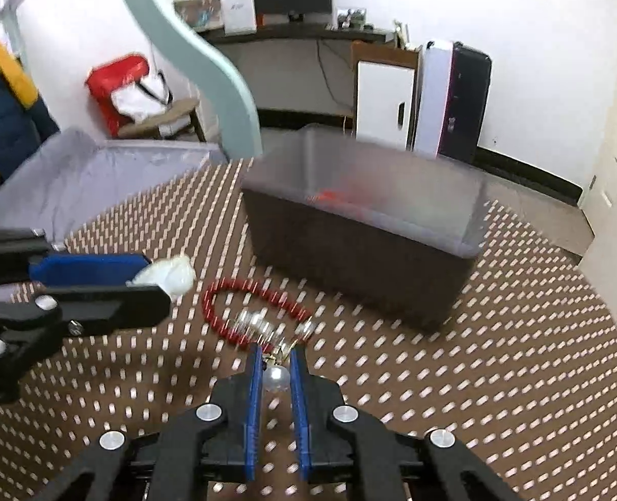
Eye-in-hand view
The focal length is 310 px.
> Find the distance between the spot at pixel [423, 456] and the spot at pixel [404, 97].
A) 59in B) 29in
A
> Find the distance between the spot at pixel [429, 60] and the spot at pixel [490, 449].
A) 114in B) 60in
B
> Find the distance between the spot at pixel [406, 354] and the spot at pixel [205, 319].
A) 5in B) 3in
A
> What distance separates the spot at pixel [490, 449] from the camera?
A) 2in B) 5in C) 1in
B
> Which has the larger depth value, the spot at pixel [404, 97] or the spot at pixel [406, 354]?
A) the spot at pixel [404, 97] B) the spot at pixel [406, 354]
A
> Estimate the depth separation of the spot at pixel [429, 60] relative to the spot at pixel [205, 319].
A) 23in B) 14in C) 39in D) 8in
C
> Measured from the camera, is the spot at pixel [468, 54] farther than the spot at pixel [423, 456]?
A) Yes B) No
A
